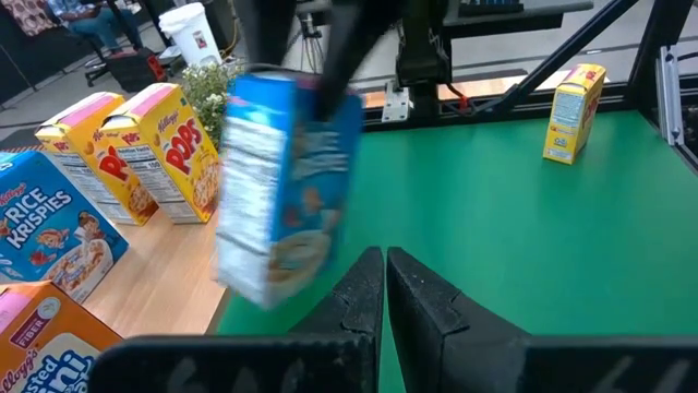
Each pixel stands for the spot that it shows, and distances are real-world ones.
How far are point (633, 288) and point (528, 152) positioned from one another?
0.263 m

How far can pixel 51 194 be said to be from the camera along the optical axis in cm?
29.4

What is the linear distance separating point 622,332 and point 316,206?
0.346 m

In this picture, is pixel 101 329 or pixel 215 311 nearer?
pixel 101 329

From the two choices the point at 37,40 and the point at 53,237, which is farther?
the point at 37,40

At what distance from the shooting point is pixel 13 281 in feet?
0.937

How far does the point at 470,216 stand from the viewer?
496 mm

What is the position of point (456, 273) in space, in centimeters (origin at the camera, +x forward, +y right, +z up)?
(43.3, 12.8, -9.1)

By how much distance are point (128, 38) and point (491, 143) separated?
4.294 m

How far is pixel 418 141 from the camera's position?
65.3 cm

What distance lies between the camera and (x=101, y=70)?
4029 mm

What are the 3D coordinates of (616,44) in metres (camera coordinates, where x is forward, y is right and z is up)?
(2.491, 1.888, 1.107)

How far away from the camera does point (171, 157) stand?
32.5cm

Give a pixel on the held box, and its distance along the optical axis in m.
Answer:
(283, 187), 0.172 m

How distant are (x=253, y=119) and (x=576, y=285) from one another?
395 mm

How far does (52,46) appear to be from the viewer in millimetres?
4288

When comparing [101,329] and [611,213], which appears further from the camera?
[611,213]

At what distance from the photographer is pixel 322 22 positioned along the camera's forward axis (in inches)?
41.84
